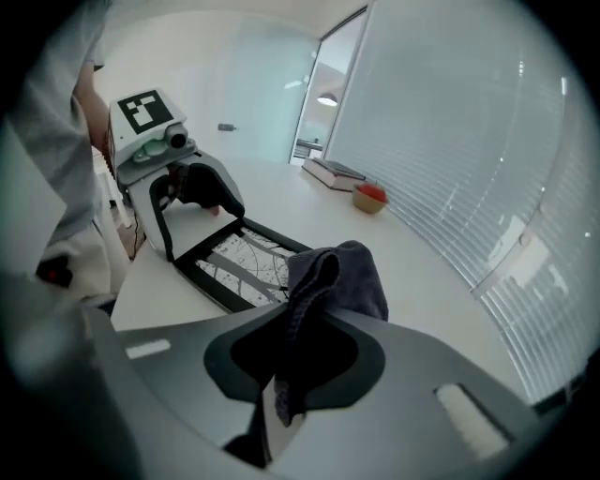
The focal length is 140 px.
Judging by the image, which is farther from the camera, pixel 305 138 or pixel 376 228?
pixel 305 138

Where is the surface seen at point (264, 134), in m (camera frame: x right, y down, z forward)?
(-0.436, -1.223, 1.490)

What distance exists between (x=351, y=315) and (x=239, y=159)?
65.7 centimetres

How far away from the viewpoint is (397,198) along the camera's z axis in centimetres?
48.6

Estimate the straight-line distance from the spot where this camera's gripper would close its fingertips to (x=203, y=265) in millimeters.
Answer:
97

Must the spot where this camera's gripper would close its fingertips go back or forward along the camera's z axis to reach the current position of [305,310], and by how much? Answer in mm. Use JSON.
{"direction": "back", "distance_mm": 23}

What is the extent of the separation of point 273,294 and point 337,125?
108.9cm

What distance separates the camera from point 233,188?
17.8 cm

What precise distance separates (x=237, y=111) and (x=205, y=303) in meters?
1.936

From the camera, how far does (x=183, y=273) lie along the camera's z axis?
11.4cm

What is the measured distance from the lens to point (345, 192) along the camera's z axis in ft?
1.569

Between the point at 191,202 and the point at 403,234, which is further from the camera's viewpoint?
the point at 403,234

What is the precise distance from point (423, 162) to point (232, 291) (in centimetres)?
62.7

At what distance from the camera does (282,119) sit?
1.451 metres

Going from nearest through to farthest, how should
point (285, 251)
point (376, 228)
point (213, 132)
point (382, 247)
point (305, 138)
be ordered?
point (285, 251) → point (382, 247) → point (376, 228) → point (213, 132) → point (305, 138)

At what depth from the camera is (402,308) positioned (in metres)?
0.151

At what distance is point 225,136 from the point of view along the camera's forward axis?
132.7 centimetres

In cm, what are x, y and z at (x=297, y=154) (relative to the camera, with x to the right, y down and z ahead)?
(-4.9, -128.8, 208.4)

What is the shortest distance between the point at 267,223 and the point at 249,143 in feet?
5.738

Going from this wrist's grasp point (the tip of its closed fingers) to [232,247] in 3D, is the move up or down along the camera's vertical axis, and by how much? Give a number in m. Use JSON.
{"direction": "up", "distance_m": 0.038}

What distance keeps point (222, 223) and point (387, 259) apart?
28.6 cm

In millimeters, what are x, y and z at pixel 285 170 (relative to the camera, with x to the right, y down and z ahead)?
(-61, -260, 537)

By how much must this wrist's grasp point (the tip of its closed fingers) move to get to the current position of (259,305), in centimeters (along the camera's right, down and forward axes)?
(-3.1, 1.1, 1.3)

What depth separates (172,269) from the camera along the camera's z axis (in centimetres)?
11.8

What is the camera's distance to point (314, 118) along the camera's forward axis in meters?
1.965

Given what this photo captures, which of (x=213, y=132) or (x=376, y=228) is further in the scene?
(x=213, y=132)

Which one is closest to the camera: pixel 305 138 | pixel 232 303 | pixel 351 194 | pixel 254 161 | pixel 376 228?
pixel 232 303
